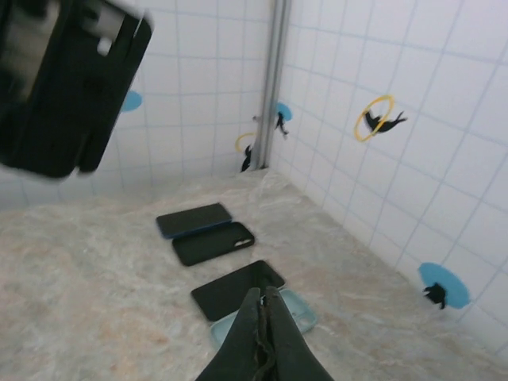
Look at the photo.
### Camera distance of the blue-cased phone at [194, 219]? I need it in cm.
63.6 cm

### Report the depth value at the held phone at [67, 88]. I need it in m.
0.098 m

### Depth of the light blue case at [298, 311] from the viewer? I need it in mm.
474 mm

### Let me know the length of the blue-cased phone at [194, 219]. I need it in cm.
14.5 cm

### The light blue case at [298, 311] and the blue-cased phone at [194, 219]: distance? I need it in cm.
28.0 cm

